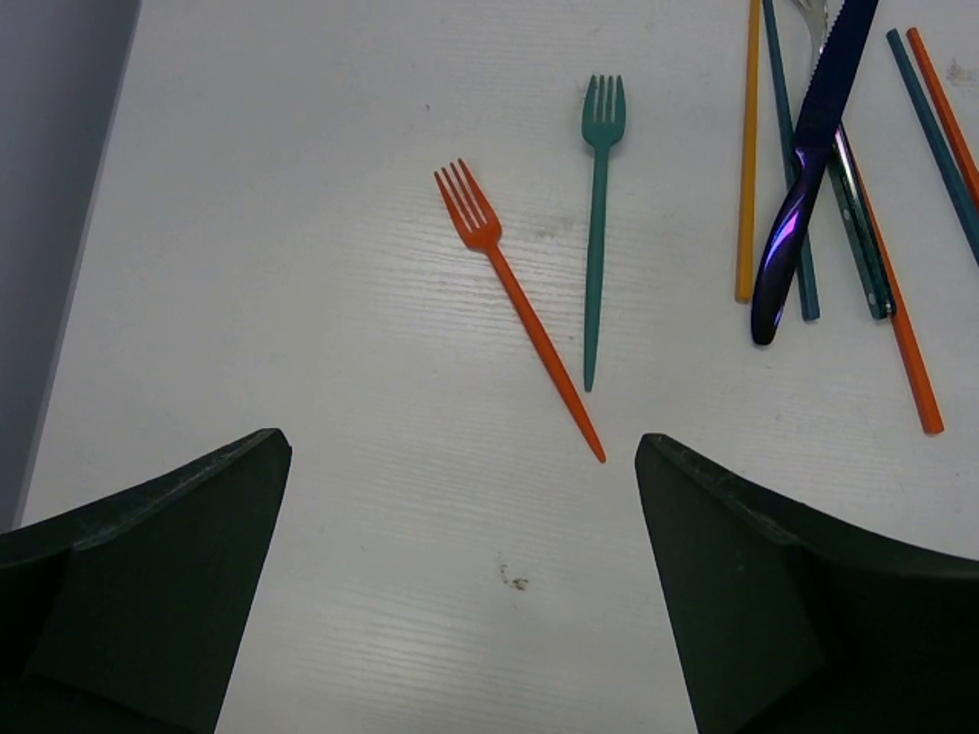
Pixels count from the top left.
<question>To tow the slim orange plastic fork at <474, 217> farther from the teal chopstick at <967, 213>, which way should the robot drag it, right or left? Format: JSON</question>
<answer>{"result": "left"}</answer>
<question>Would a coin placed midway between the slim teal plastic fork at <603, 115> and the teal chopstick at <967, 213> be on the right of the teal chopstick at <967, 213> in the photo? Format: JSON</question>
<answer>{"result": "no"}</answer>
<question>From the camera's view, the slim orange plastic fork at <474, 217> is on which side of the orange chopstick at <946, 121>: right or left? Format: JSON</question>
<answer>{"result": "left"}</answer>
